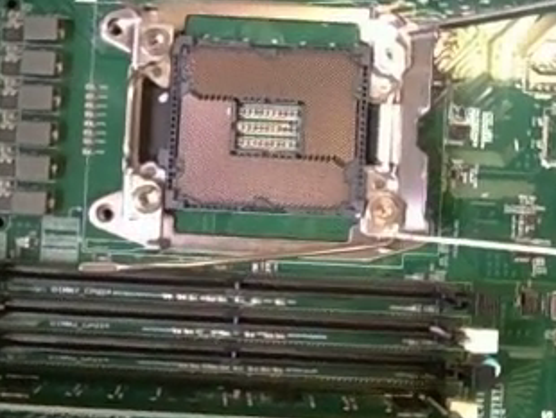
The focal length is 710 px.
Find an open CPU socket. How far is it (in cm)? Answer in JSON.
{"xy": [268, 128], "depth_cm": 21.3}
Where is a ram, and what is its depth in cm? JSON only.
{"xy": [178, 391], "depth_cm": 20.7}
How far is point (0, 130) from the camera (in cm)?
21.3
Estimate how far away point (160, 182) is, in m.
0.211
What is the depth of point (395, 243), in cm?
21.0
